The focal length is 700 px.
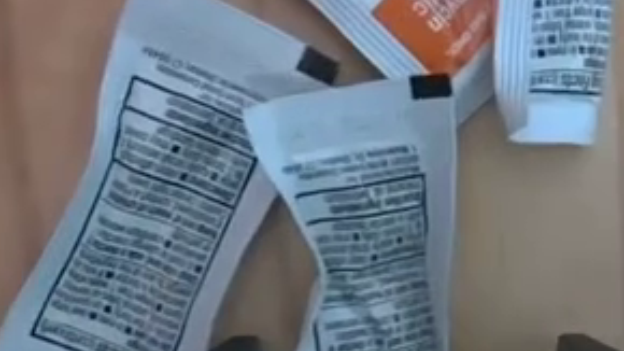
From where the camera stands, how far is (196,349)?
0.10 metres

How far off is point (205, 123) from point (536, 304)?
0.06m

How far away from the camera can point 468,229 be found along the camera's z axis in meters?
0.11

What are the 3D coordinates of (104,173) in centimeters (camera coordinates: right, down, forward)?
(-3.0, 0.0, 10.4)

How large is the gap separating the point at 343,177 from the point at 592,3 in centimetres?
4.4

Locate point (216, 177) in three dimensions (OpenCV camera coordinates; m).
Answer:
(-0.014, 0.001, 0.104)

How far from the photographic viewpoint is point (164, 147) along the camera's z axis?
104 mm

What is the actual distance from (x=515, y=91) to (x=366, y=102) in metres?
0.02

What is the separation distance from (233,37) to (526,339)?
0.06 m

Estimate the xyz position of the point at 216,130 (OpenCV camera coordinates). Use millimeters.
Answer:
(-14, -6, 104)

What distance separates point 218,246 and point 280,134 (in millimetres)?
19

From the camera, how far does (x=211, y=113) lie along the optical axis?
0.340 feet

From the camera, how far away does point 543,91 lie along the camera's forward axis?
0.330ft

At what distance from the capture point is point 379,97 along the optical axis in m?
0.10

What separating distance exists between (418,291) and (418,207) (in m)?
0.01

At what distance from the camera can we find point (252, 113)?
0.10 m

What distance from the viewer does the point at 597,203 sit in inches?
4.19

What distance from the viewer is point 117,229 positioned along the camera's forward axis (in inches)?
4.11
